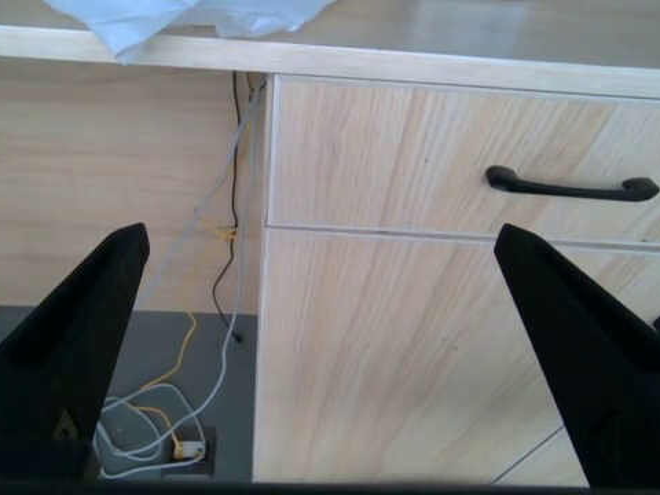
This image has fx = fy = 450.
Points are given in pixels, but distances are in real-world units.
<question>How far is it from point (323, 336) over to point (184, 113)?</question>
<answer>about 49.5 cm</answer>
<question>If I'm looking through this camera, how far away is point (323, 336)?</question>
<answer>about 42.6 cm</answer>
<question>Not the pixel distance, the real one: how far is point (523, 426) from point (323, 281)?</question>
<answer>about 36.3 cm</answer>
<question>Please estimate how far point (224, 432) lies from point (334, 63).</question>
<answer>about 86.8 cm</answer>
